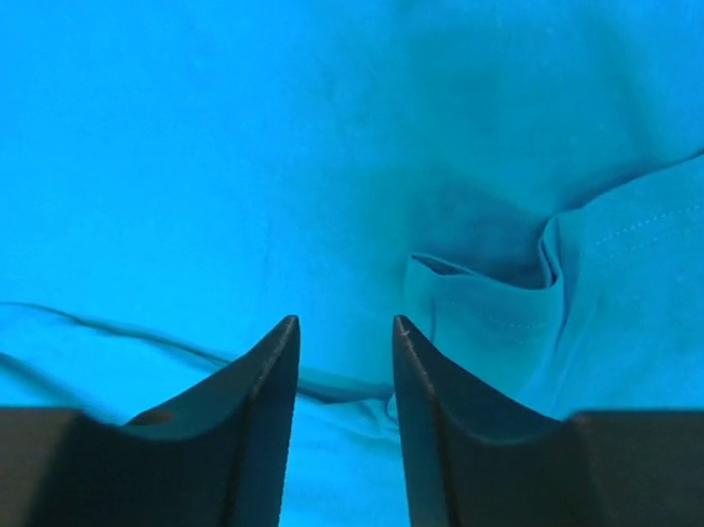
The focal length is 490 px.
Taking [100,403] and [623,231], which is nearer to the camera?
[623,231]

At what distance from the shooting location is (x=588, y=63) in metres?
0.148

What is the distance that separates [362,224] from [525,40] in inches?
3.33

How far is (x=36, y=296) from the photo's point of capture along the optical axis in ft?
0.919

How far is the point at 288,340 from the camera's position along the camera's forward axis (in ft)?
0.396

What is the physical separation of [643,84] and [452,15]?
0.062m

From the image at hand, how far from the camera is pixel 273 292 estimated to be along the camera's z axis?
8.61 inches

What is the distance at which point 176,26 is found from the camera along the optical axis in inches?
7.59

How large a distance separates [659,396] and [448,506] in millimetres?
147

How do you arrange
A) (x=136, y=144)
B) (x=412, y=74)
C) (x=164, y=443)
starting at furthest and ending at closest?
(x=136, y=144) → (x=412, y=74) → (x=164, y=443)

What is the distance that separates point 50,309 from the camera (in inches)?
11.00

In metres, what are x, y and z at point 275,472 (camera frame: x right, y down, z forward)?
(-0.016, 0.043, 0.101)

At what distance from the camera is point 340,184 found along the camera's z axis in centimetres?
19.1

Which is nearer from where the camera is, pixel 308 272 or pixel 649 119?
pixel 649 119

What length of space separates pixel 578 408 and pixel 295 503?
0.154 meters

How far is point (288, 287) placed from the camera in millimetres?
215

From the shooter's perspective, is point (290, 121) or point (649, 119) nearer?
point (649, 119)

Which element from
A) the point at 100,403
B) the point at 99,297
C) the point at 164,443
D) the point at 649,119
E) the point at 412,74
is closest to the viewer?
the point at 164,443

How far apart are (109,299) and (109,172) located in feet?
0.227

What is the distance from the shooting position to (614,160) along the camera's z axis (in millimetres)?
155

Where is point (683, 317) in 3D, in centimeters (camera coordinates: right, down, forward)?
(11.0, 1.8, 16.3)

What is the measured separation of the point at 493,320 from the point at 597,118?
0.077 metres

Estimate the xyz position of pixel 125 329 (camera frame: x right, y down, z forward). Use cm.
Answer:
(-12.1, 3.5, 26.2)
